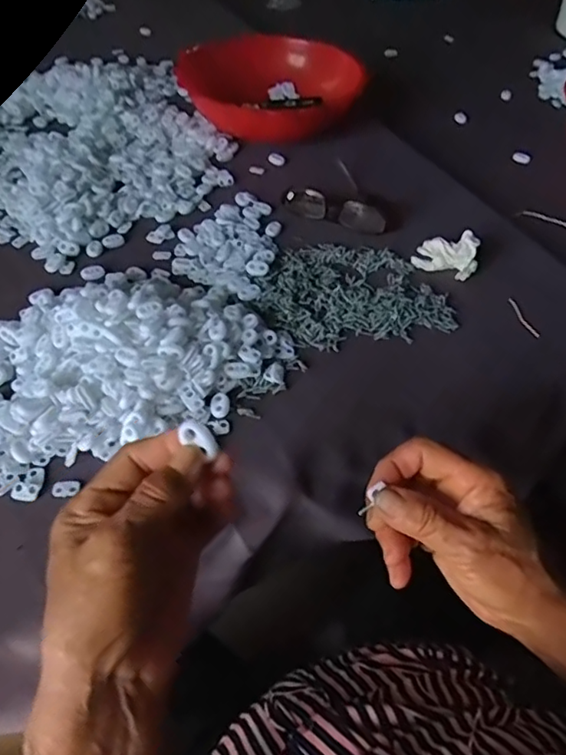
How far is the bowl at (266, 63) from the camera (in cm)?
75.3
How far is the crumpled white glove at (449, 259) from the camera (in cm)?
57.9
